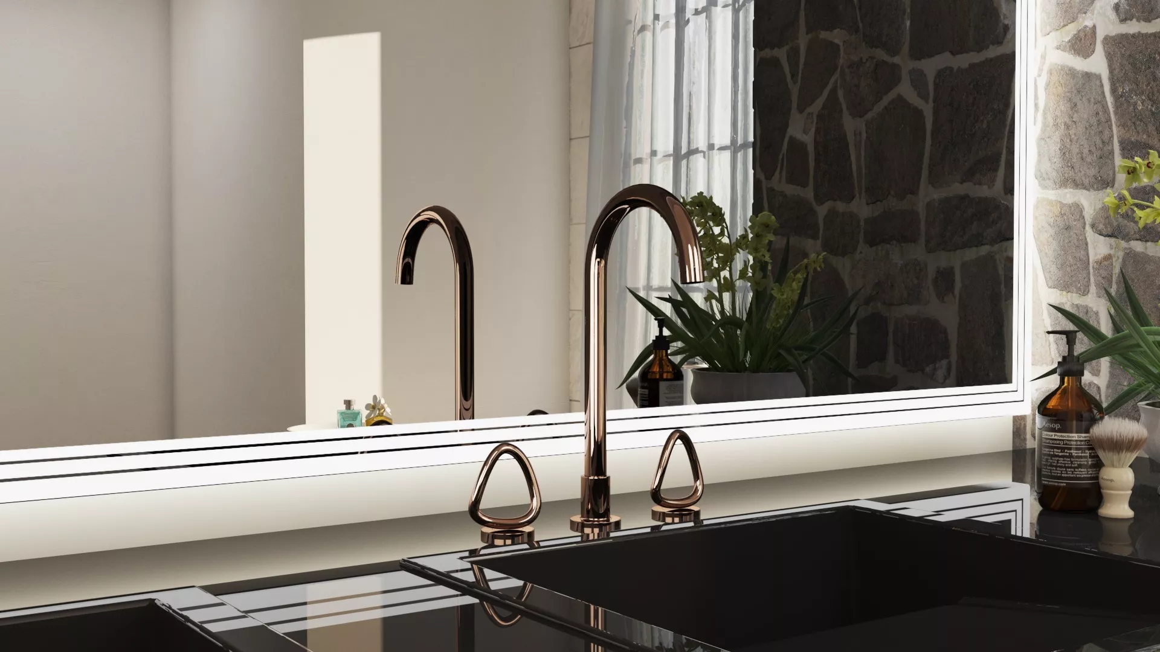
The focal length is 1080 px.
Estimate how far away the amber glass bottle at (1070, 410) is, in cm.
145.1
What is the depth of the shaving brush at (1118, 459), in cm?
142.1
